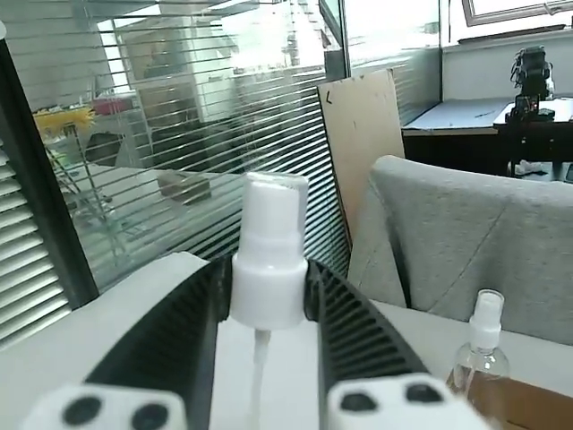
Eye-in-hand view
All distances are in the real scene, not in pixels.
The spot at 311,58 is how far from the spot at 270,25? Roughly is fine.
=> about 16cm
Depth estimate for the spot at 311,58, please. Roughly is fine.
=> about 107cm
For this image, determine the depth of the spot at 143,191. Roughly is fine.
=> about 75cm
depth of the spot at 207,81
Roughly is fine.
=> about 83cm
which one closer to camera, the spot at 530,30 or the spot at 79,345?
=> the spot at 79,345
